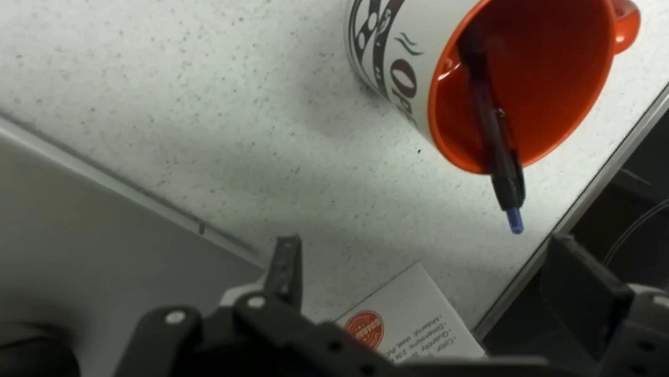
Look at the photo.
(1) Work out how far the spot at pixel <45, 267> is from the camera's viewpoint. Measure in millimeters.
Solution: That's 249 millimeters.
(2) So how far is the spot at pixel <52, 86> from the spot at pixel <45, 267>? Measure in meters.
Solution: It comes to 0.099 meters.
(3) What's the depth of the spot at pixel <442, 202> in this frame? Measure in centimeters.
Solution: Its depth is about 33.7 centimeters.
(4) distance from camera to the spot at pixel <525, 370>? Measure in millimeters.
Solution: Its depth is about 94 millimeters.
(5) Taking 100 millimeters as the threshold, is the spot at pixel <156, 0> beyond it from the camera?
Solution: Yes.
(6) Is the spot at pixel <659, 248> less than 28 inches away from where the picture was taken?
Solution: Yes.
